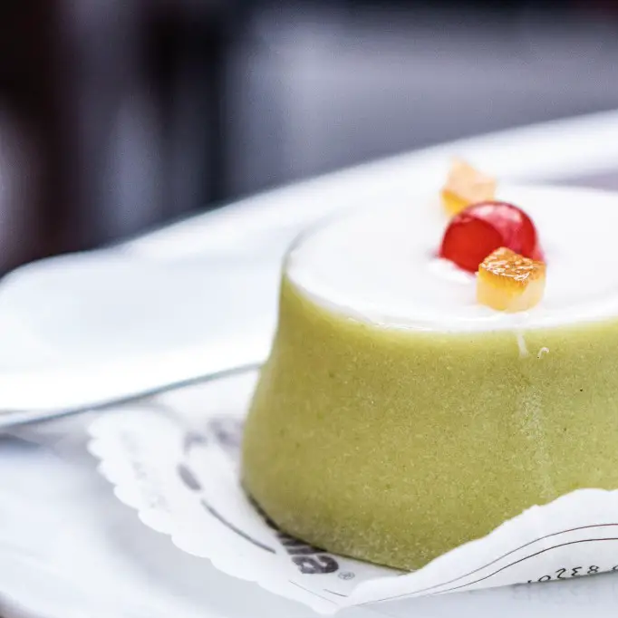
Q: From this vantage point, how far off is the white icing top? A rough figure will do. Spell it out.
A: twenty-nine centimetres
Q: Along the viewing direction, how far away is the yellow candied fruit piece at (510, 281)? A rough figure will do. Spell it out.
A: twenty-six centimetres
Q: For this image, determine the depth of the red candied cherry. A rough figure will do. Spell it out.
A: twenty-eight centimetres
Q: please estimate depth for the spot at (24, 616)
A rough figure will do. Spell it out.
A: twenty-three centimetres
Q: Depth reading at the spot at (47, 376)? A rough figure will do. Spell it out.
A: thirty centimetres
